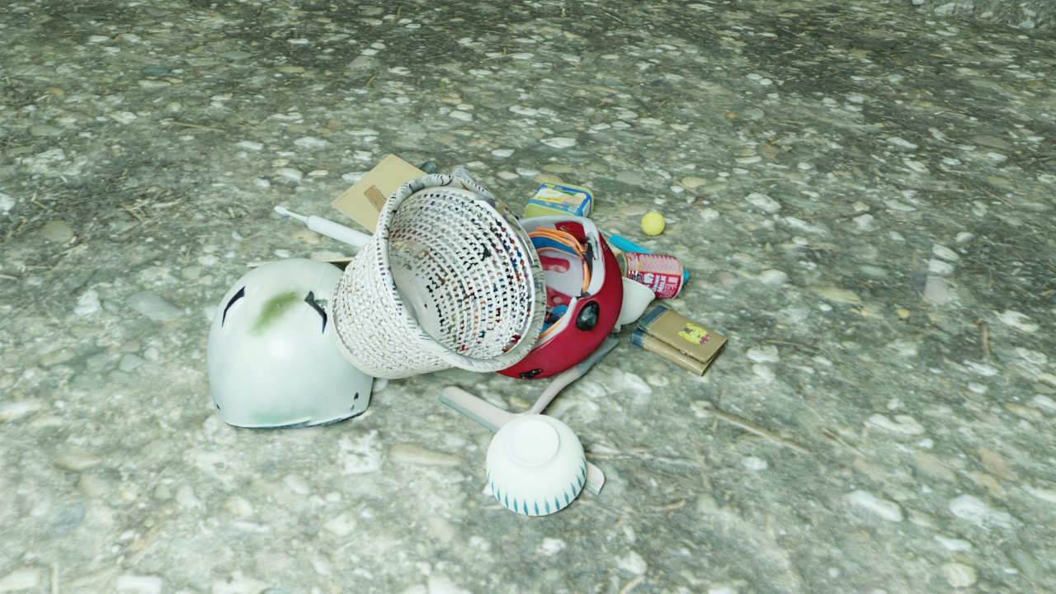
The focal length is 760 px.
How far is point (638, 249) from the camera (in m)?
1.220
